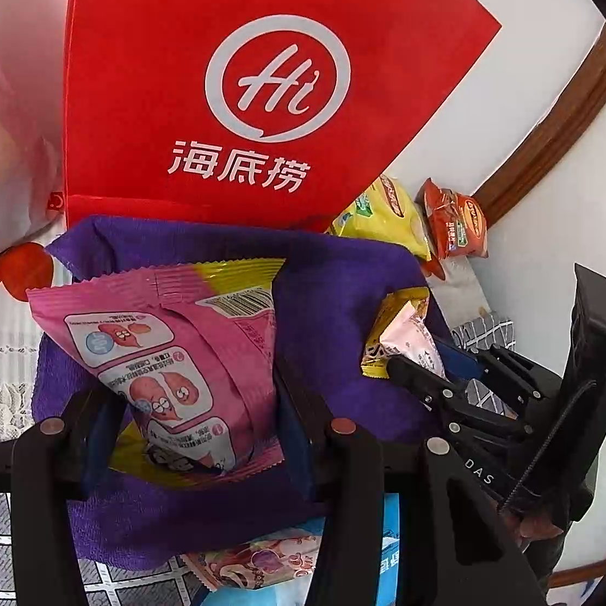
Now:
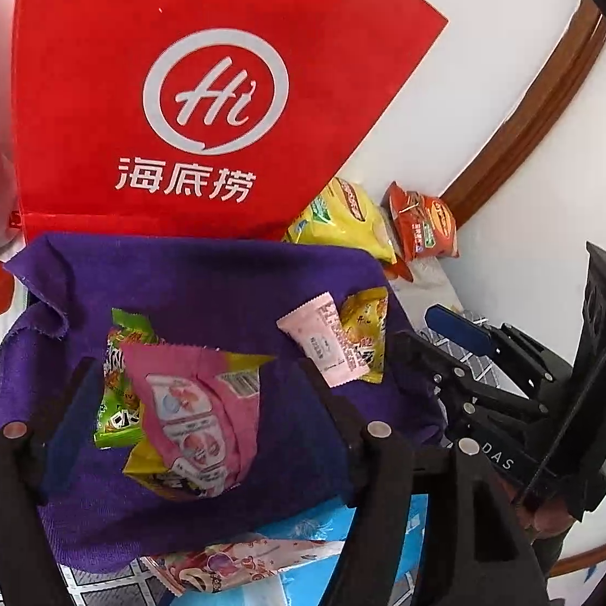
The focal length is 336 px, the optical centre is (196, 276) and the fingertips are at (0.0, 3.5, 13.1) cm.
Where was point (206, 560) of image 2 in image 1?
[250, 556]
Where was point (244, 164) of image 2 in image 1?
[300, 153]
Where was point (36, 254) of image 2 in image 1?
[81, 238]
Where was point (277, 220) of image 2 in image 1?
[327, 212]
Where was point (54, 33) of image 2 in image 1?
[117, 10]
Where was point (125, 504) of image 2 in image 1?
[167, 500]
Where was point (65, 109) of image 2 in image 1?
[121, 89]
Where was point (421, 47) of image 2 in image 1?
[475, 49]
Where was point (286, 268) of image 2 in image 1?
[330, 262]
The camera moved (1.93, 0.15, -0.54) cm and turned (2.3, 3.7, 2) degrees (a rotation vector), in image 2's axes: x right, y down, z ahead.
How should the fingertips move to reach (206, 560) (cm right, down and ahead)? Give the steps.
In image 1: (250, 556)
Lens distortion: too large to triangulate
Depth by eye ≈ 12.8 cm
Right of the camera ≈ 0.6 cm
Down from the camera ≈ 14.8 cm
From the fingertips = (right, down, depth) - fingertips = (0.6, 14.8, 12.8) - (0.0, 3.5, 13.1) = (0.6, 11.3, -0.3) cm
Between the fingers? no
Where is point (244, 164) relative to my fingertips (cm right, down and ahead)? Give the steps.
In image 1: (300, 153)
Lens distortion: too large to triangulate
Depth by eye ≈ 21.3 cm
Right of the camera ≈ 3.2 cm
Down from the camera ≈ -7.5 cm
From the fingertips = (right, down, depth) - fingertips = (3.2, -7.5, 21.3) - (0.0, 3.5, 13.1) = (3.2, -11.0, 8.2) cm
Between the fingers? no
